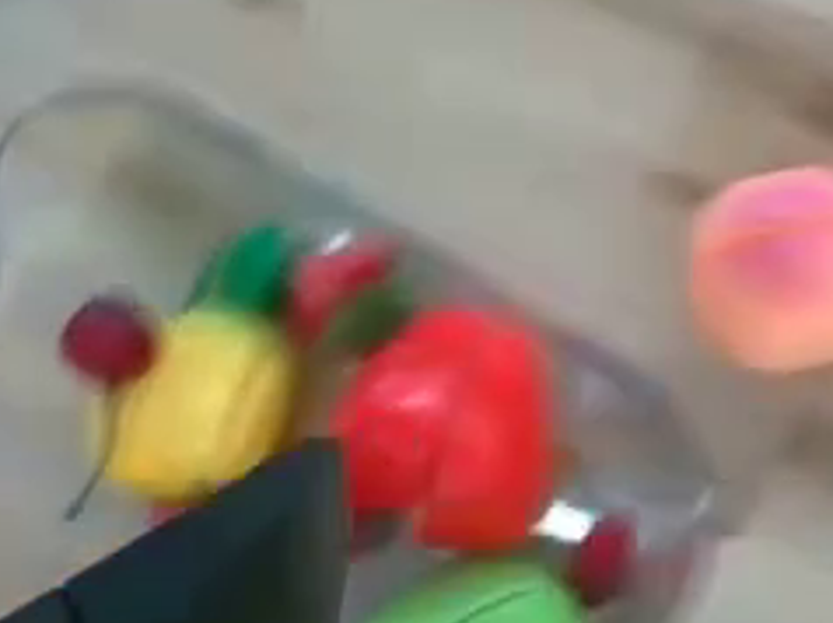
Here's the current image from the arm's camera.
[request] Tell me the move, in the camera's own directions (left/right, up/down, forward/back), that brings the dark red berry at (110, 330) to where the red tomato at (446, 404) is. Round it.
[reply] 3 inches right, 1 inch down and 0 inches back.
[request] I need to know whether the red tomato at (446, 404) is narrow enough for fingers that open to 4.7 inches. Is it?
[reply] Yes.
